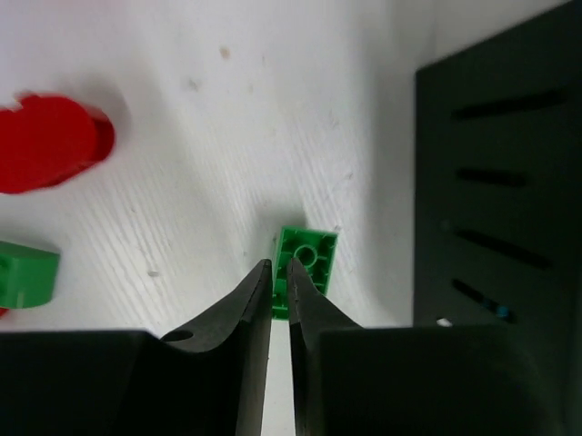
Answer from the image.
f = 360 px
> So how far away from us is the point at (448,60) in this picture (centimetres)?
Around 19 centimetres.
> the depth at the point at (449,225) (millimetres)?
Maybe 204 millimetres.
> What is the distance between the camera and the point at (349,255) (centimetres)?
25 centimetres or so.
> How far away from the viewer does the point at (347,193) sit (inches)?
9 inches from the camera.
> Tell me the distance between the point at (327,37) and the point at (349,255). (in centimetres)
Around 14 centimetres, point to point.
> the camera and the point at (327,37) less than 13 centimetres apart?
No
